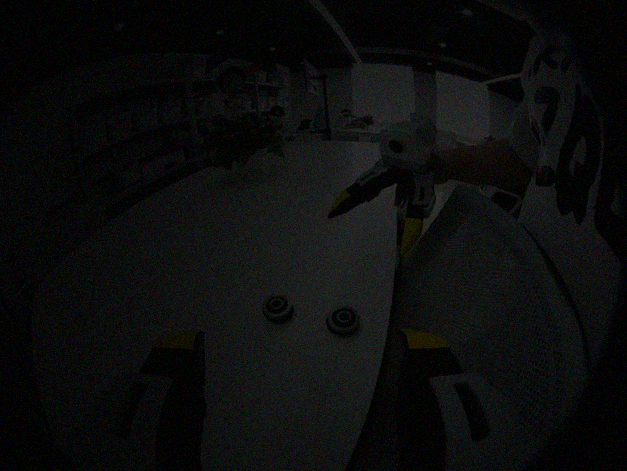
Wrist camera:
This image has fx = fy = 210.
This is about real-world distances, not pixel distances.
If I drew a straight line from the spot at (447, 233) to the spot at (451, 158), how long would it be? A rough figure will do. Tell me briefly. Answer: Just about 13 centimeters.
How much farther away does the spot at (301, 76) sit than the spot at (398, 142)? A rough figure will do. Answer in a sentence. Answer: It's 385 centimeters deeper.
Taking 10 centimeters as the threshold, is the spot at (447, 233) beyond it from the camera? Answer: yes
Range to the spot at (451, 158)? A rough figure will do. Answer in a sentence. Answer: It's roughly 26 centimeters from the lens.
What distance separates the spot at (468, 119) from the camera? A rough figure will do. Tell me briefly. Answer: Somewhere near 316 centimeters.
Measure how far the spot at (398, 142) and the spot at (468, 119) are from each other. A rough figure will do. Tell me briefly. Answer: Best guess: 530 centimeters.
